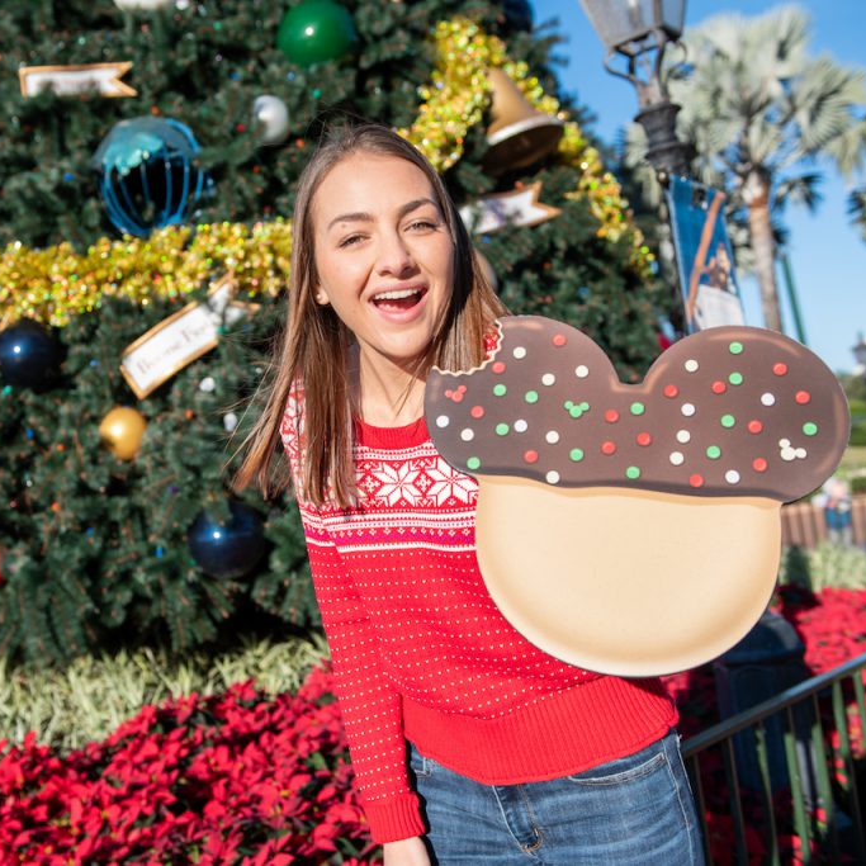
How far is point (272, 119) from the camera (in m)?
4.15
